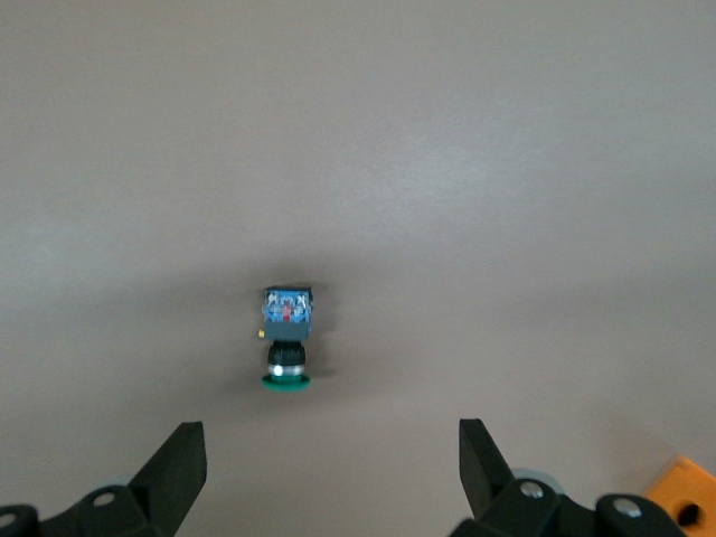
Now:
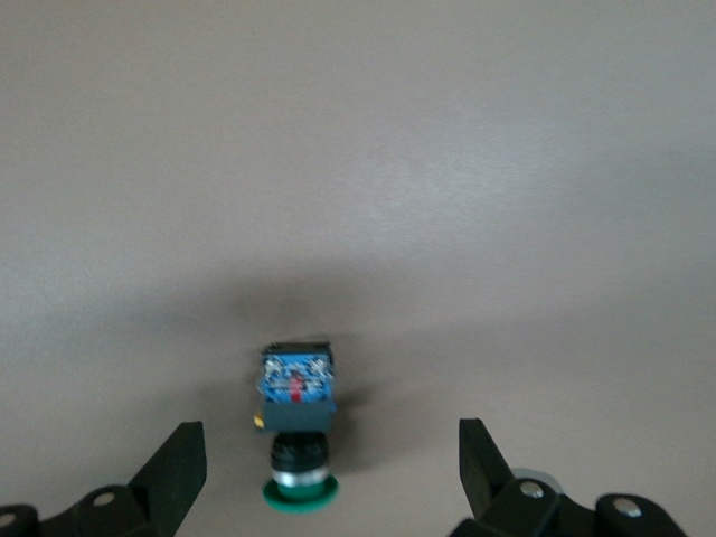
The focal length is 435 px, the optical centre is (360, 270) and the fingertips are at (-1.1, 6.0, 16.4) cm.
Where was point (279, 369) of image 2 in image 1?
[276, 300]
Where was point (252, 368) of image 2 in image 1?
[258, 300]
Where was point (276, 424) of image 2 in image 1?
[273, 335]
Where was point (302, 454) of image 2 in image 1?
[288, 355]
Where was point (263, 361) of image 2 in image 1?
[267, 295]
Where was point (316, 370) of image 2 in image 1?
[300, 301]
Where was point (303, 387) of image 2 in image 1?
[291, 312]
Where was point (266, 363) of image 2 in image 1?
[269, 295]
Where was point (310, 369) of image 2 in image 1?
[297, 301]
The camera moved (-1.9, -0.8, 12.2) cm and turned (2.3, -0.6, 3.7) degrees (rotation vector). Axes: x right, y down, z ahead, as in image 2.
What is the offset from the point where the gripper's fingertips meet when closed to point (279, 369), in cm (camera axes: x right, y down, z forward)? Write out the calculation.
Same point in image 1: (276, 300)
Lens distortion: small
Without the rotation = (276, 300) rotated by (-2.3, 0.6, -3.7) degrees = (283, 323)
Parallax in y = 323 - 369 = -46 px
Pixels from centre = 323 - 270 = 53 px
Depth = (focal length * move down - pixels from centre * move ahead) / parallax = (435 * (-0.8) - 53 * 12.2) / (-46) = (-348 - 646.6) / (-46) = -994.6 / (-46) = 21.6 cm
Right of the camera = (x - centre x) * depth / focal length = (279 - 360) * 21.6 / 435 = -4.0 cm
Down from the camera = (y - centre y) * depth / focal length = (369 - 270) * 21.6 / 435 = 4.9 cm
Offset = (right, down, depth) - fingertips = (-4.0, 4.9, 21.6) - (-1.1, 6.0, 16.4) = (-2.9, -1.1, 5.2) cm
Between the fingers? no
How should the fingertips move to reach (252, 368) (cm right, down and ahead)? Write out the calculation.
Same point in image 1: (258, 300)
Lens distortion: small
Without the rotation = (258, 300) rotated by (-2.3, 0.6, -3.7) degrees = (265, 324)
Parallax in y = 324 - 368 = -44 px
Pixels from centre = 324 - 270 = 54 px
Depth = (focal length * move down - pixels from centre * move ahead) / parallax = (435 * (-0.8) - 54 * 12.2) / (-44) = (-348 - 658.8) / (-44) = -1006.8 / (-44) = 22.9 cm
Right of the camera = (x - centre x) * depth / focal length = (252 - 360) * 22.9 / 435 = -5.7 cm
Down from the camera = (y - centre y) * depth / focal length = (368 - 270) * 22.9 / 435 = 5.2 cm
Offset = (right, down, depth) - fingertips = (-5.7, 5.2, 22.9) - (-1.1, 6.0, 16.4) = (-4.6, -0.8, 6.5) cm
Between the fingers? no
